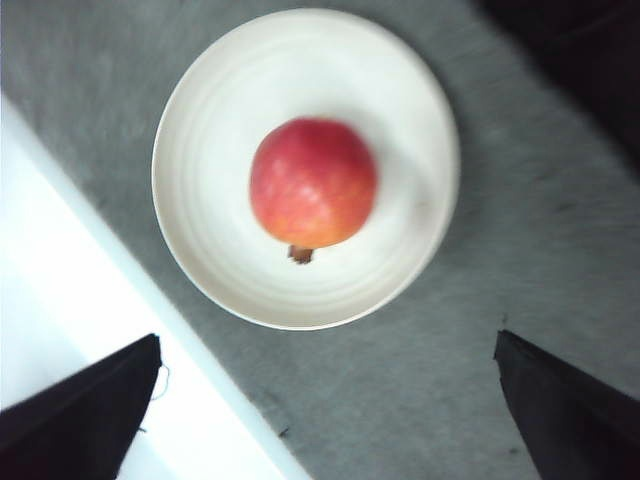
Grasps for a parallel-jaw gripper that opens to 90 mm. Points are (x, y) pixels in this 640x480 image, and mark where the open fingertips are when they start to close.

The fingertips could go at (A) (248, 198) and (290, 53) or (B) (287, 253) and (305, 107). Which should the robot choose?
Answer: B

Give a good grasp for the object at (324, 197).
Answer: [[296, 256], [333, 109]]

